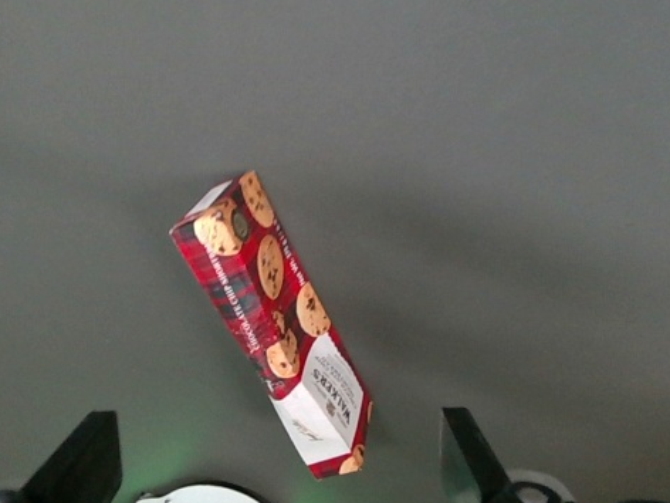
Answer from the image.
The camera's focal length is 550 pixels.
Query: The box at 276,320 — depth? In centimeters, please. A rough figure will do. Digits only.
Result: 41
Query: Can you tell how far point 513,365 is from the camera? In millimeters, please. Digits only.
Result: 477
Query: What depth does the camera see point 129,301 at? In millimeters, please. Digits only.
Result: 487
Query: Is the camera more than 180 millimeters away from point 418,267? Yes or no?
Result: Yes.
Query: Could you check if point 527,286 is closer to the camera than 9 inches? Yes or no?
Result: No.
